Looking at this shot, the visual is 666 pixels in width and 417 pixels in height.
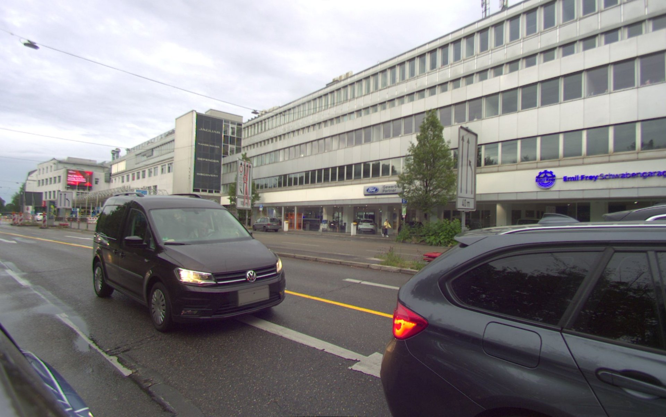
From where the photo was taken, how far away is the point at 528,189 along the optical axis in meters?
22.8

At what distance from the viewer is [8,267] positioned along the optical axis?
31.2ft

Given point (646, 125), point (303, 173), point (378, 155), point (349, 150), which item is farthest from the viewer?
point (303, 173)

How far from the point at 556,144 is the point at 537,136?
2.31 m

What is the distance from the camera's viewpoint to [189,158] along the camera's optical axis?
59.0m

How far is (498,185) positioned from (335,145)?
1966 cm

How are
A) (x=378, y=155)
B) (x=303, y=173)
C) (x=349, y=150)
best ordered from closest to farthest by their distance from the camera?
(x=378, y=155), (x=349, y=150), (x=303, y=173)

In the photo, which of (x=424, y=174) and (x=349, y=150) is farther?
(x=349, y=150)

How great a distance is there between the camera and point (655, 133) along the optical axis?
74.7 ft

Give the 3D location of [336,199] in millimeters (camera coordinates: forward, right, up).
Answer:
(37480, 990, 772)

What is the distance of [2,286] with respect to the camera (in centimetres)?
706

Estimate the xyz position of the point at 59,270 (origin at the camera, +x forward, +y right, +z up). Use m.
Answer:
(9.18, -7.11, -1.62)

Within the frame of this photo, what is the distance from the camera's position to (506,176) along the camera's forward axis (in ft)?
78.6

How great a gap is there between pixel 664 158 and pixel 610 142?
257cm

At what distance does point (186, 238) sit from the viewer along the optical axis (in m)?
5.90

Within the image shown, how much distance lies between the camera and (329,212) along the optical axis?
44862 millimetres

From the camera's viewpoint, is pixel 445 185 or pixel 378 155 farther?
pixel 378 155

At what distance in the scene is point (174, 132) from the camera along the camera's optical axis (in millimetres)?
66048

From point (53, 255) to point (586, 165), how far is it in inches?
1052

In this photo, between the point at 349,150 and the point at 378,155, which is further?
the point at 349,150

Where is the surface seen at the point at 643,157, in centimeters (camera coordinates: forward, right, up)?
(1859, 1697, 262)

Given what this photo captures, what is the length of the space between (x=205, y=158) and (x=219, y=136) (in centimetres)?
475

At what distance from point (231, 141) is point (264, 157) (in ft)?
52.4
